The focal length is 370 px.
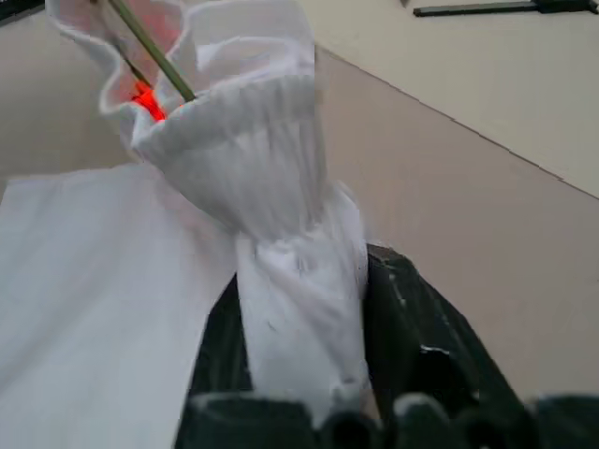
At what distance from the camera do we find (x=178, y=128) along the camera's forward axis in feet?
0.203

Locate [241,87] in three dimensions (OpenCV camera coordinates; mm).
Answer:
(-9, -22, 59)

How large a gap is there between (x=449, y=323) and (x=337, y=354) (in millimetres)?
19

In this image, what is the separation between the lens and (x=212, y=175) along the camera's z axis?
0.065 m

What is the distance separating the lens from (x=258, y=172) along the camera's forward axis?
6.4 cm

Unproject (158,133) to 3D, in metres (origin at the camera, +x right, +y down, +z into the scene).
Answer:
(-0.023, -0.016, 0.063)

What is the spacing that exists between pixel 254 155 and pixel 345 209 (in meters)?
0.022

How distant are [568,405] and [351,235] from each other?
0.044 meters

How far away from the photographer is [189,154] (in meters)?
0.064

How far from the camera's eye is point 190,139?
0.063m

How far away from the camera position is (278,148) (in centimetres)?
6.4

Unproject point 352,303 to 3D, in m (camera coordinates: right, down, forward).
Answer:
(0.010, 0.015, 0.067)

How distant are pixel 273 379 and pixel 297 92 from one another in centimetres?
4.7

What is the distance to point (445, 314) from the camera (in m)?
0.062

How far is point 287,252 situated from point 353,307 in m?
0.016

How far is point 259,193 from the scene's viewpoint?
6.5cm

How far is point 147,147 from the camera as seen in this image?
2.62 inches
